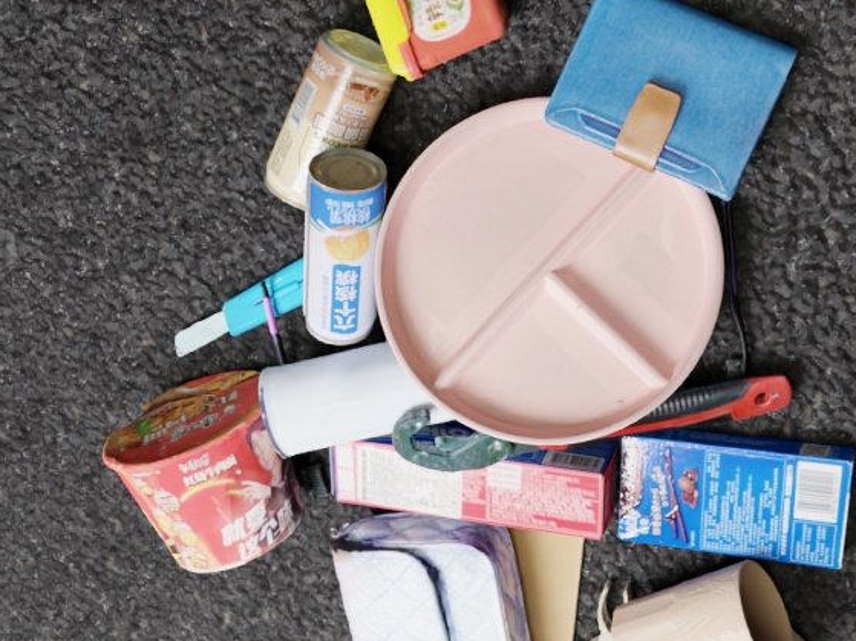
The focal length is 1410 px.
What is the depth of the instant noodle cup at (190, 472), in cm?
106.7
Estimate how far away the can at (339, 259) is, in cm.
97.0
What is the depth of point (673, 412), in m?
0.956
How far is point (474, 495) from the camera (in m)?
1.004
